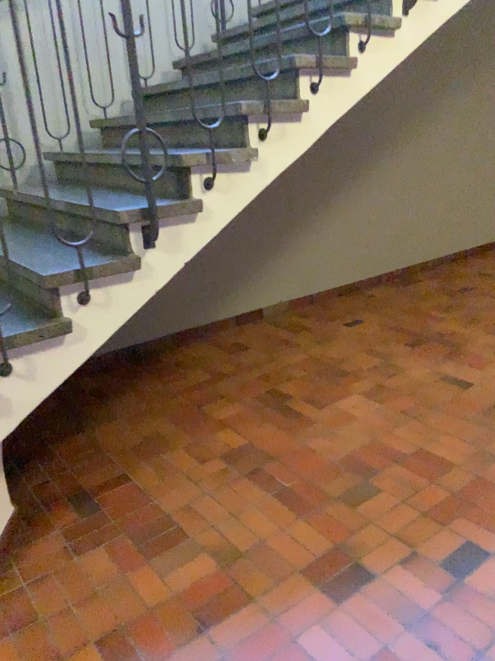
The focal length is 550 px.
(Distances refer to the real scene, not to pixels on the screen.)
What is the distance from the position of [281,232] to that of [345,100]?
2.23 m

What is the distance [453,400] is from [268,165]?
1773mm

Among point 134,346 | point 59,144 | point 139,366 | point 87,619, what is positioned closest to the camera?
point 87,619

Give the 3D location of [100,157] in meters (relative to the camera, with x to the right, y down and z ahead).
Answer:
(-0.76, -0.86, 2.86)

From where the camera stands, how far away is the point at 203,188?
2.17 meters

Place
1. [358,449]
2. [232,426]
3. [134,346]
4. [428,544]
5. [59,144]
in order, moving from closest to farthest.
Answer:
[428,544]
[358,449]
[232,426]
[59,144]
[134,346]

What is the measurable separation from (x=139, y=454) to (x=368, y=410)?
1.28 metres

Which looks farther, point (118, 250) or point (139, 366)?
point (139, 366)

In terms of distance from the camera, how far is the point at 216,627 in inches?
71.1

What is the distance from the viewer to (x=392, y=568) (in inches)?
78.8

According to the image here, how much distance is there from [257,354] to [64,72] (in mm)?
2180

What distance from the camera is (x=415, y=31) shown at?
102 inches

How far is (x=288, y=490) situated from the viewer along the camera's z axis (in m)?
2.45

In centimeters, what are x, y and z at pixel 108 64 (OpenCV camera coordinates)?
(-86, -160, 340)

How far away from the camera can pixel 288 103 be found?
91.4 inches

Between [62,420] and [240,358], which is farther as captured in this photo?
[240,358]

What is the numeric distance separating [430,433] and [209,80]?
213 cm

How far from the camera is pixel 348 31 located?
244 centimetres

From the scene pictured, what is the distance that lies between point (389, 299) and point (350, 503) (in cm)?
290

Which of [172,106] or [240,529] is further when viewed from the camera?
[172,106]

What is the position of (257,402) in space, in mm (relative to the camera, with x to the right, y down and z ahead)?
(68, 470, 3244)

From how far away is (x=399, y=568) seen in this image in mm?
1998

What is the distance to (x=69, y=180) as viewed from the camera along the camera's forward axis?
108 inches
